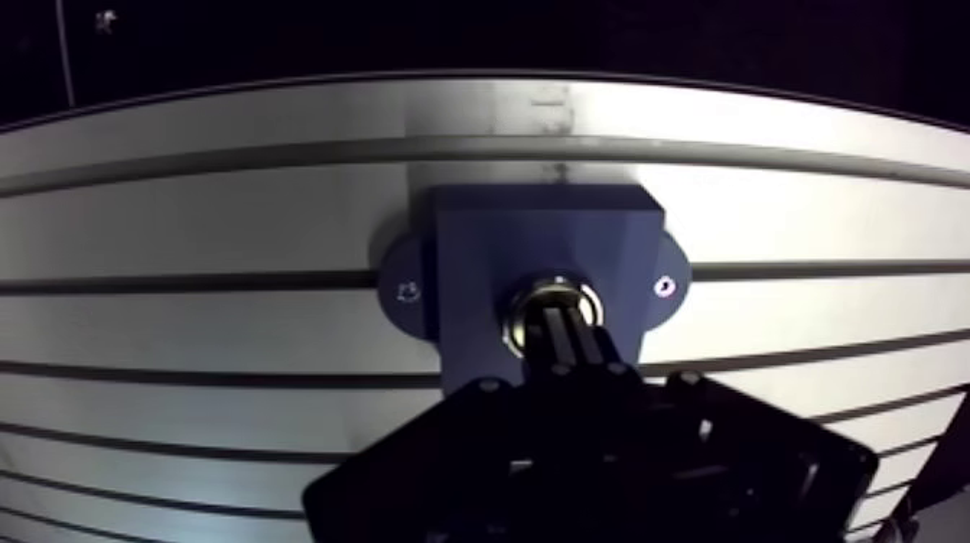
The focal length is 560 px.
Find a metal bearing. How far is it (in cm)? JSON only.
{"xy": [553, 286], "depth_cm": 17.6}
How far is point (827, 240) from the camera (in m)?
0.21
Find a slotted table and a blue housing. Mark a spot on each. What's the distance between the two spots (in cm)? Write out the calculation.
Slotted table: at (217, 217), depth ≈ 19.3 cm
Blue housing: at (537, 231), depth ≈ 17.4 cm
Offset across the image ≈ 11.6 cm
Depth offset = 19.3 − 17.4 = 1.9 cm
Distance = √(offset across the image² + depth offset²) = √(11.6² + 1.9²) = 11.8 cm
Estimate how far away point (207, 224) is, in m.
0.19
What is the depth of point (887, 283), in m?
0.22
